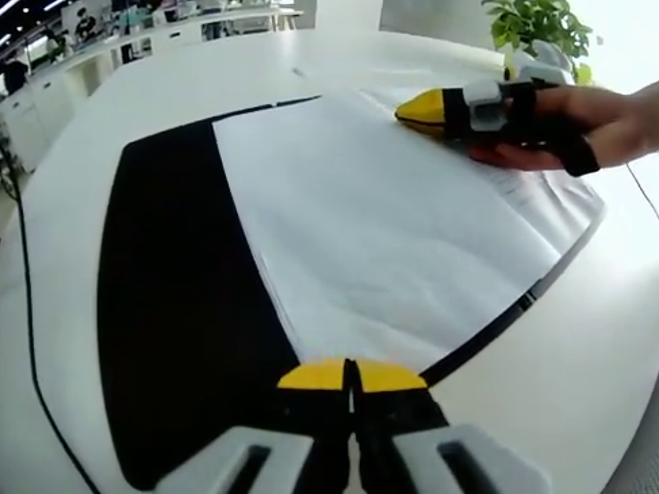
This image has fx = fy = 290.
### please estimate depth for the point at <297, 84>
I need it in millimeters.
~357 mm

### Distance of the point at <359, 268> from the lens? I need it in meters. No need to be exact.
~0.16 m

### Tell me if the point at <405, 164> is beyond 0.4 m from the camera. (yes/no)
No

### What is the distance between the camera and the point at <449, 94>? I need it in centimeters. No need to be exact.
~20 cm

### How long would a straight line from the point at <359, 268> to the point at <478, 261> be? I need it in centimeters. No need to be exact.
~8 cm

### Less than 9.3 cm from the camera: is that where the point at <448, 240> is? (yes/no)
No

